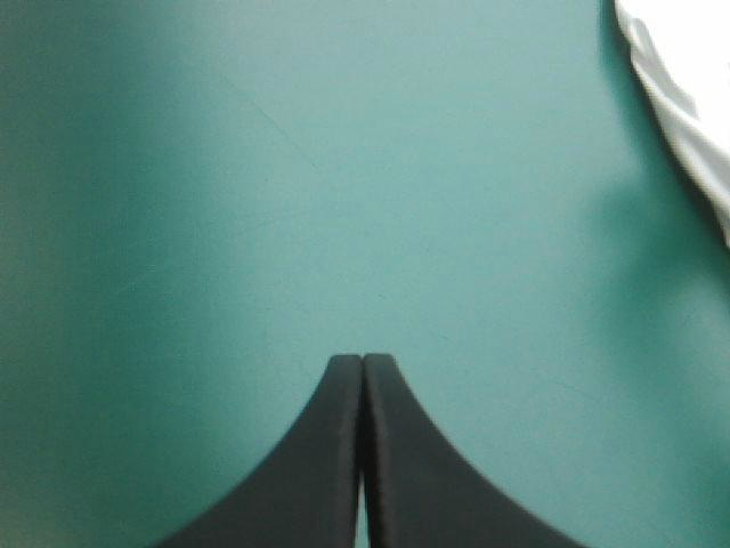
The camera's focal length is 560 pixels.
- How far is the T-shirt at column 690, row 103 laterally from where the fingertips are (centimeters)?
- 26.3 cm right
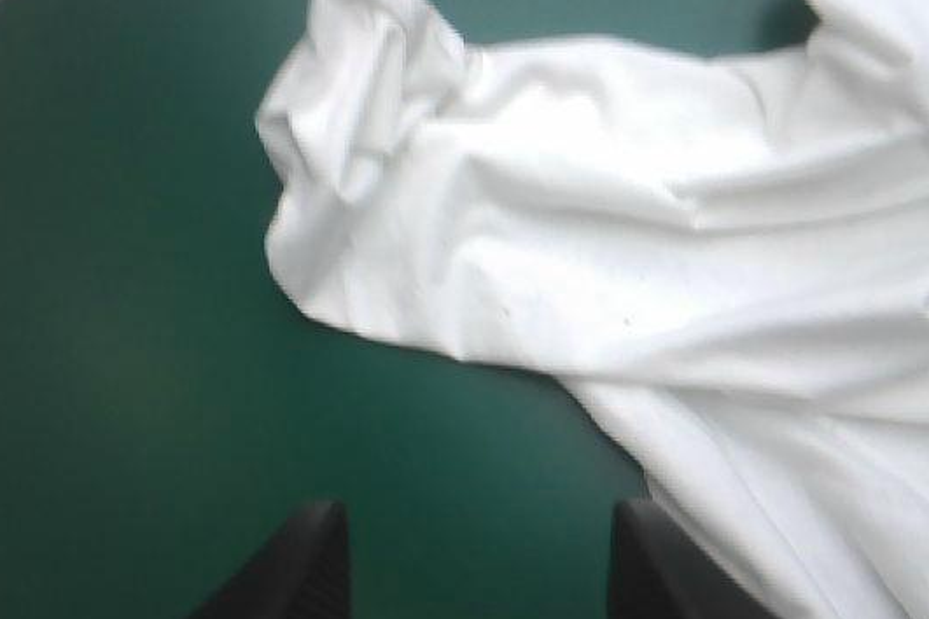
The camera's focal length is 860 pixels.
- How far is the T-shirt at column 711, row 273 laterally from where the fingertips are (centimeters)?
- 10.2 cm right
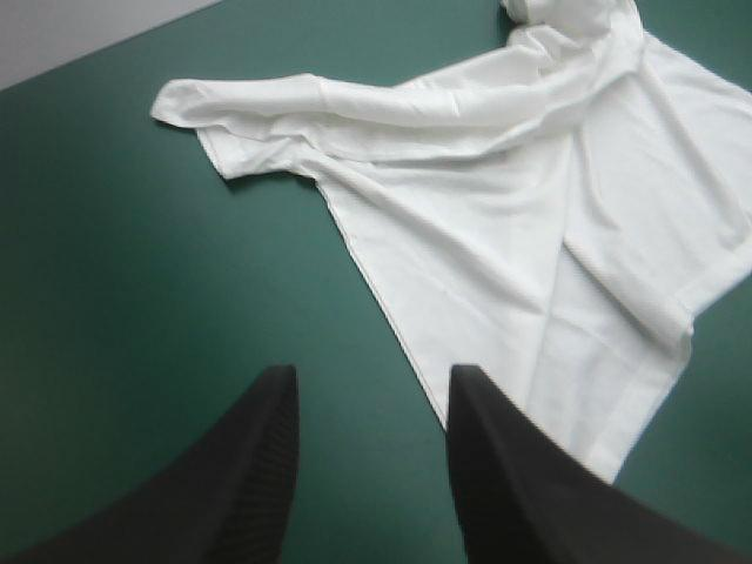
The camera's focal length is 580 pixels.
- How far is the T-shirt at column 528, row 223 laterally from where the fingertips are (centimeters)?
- 13.8 cm right
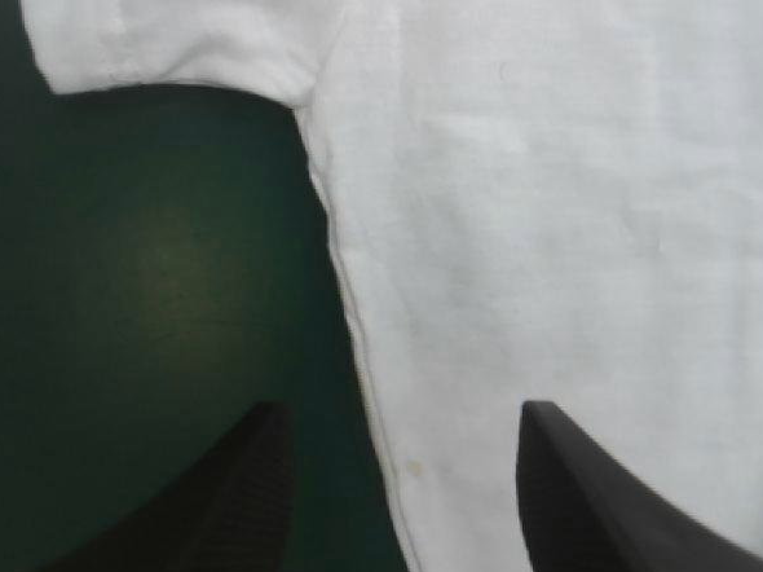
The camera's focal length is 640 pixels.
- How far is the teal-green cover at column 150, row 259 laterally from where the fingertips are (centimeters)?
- 6.7 cm left
